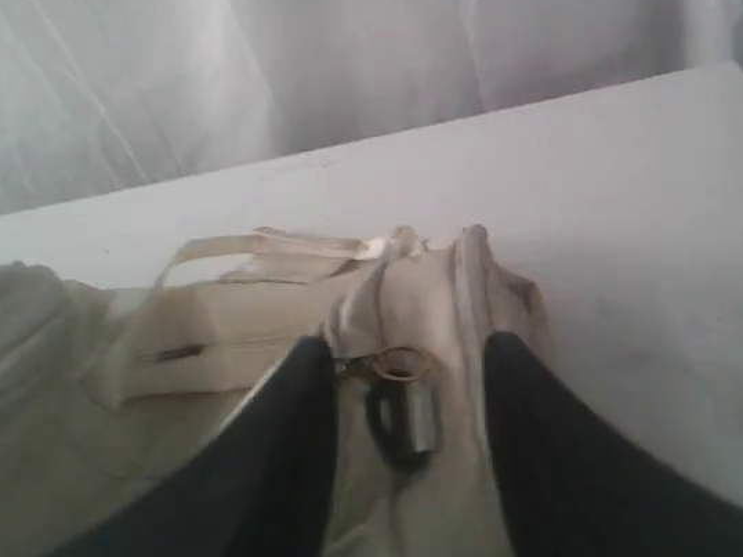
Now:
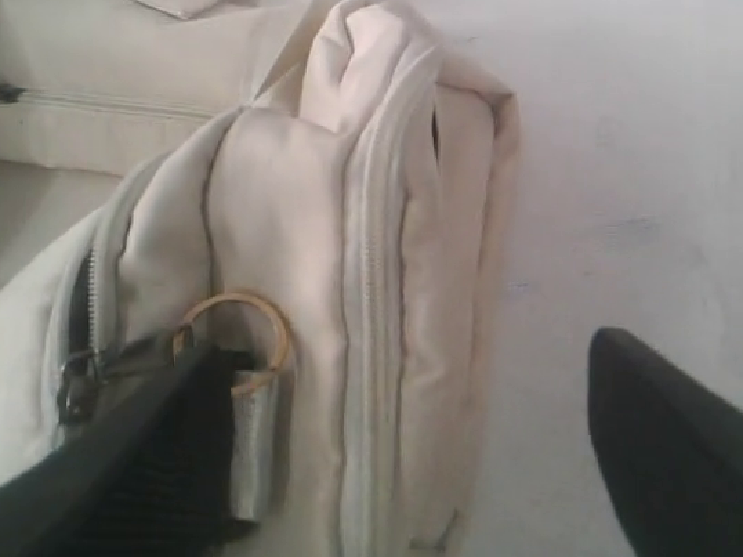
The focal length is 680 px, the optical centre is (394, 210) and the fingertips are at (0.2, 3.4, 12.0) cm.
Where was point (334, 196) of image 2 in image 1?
[448, 276]
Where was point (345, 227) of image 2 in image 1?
[456, 290]
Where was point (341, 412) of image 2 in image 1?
[468, 384]
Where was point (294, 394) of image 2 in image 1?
[440, 388]
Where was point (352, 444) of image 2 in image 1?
[477, 395]
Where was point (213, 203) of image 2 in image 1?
[381, 302]
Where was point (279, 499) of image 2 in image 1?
[440, 441]
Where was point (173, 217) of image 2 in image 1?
[363, 308]
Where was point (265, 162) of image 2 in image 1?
[407, 274]
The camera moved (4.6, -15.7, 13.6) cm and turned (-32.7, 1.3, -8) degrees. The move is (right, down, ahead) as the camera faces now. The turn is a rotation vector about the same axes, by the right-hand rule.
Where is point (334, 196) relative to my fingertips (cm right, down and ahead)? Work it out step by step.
In image 1: (448, 276)
Lens distortion: small
Without the rotation = (448, 276) rotated by (32.7, -1.3, 8) degrees = (456, -130)
Disparity in y = -130 - 196 = -326 px
Pixels from centre = -130 - 210 = -340 px
Depth = (focal length × move down - pixels from centre × move ahead) / disparity = (680 × (-15.7) - (-340) × 13.6) / (-326) = (-10676 - (-4624)) / (-326) = -6052 / (-326) = 18.6 cm
Right of the camera = (x - centre x) × depth / focal length = (334 - 394) × 18.6 / 680 = -1.6 cm
Down from the camera = (y - centre y) × depth / focal length = (196 - 210) × 18.6 / 680 = -0.4 cm
Offset = (right, down, depth) - fingertips = (-1.6, -0.4, 18.6) - (0.2, 3.4, 12.0) = (-1.8, -3.8, 6.6) cm
Between the fingers? no
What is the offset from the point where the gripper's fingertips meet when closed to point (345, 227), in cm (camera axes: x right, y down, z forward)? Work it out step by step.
In image 1: (456, 290)
Lens distortion: small
Without the rotation = (456, 290) rotated by (32.7, -1.3, 8) degrees = (462, -112)
Disparity in y = -112 - 227 = -339 px
Pixels from centre = -112 - 210 = -322 px
Depth = (focal length × move down - pixels from centre × move ahead) / disparity = (680 × (-15.7) - (-322) × 13.6) / (-339) = (-10676 - (-4379.2)) / (-339) = -6296.8 / (-339) = 18.6 cm
Right of the camera = (x - centre x) × depth / focal length = (345 - 394) × 18.6 / 680 = -1.3 cm
Down from the camera = (y - centre y) × depth / focal length = (227 - 210) × 18.6 / 680 = 0.5 cm
Offset = (right, down, depth) - fingertips = (-1.3, 0.5, 18.6) - (0.2, 3.4, 12.0) = (-1.5, -2.9, 6.6) cm
Between the fingers? no
